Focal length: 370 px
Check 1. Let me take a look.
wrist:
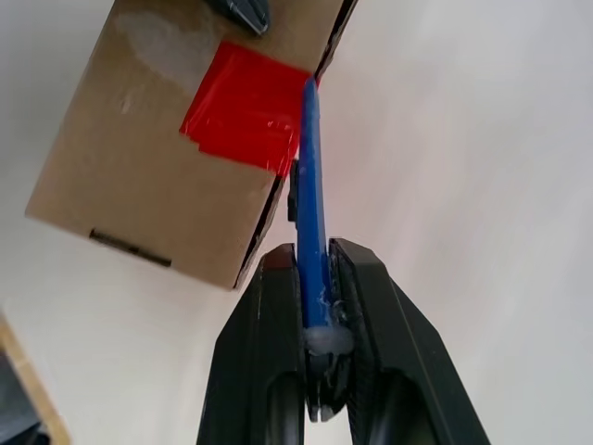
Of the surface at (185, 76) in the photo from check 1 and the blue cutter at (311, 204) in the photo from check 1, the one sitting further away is the surface at (185, 76) in the photo from check 1.
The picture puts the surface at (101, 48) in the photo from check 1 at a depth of 0.130 m.
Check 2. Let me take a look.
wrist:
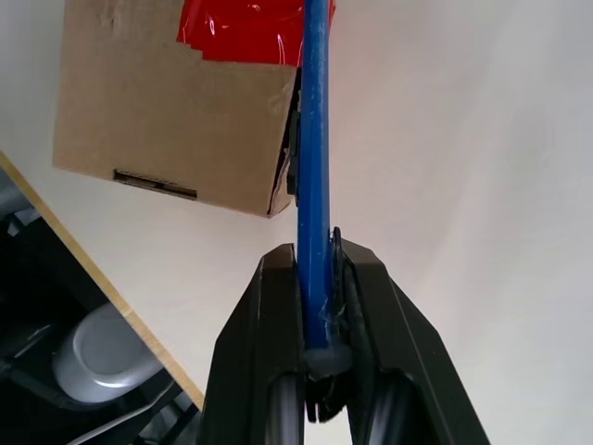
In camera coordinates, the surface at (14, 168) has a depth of 0.206 m.
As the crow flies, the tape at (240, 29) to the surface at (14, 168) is 0.171 m.
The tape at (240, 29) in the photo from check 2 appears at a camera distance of 0.116 m.
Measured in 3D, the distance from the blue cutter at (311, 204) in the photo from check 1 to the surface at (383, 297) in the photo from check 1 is 0.031 m.
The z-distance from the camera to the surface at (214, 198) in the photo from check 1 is 0.129 m.
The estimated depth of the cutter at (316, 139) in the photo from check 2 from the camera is 0.082 m.
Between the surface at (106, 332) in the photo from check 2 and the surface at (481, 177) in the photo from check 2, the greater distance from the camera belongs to the surface at (106, 332) in the photo from check 2.
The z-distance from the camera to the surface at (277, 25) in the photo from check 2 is 0.113 m.
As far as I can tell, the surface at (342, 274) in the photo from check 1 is 0.076 m from the camera.
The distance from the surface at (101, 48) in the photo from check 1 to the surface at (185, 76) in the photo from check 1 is 0.031 m.
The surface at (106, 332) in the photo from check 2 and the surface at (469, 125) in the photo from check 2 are 0.335 m apart.
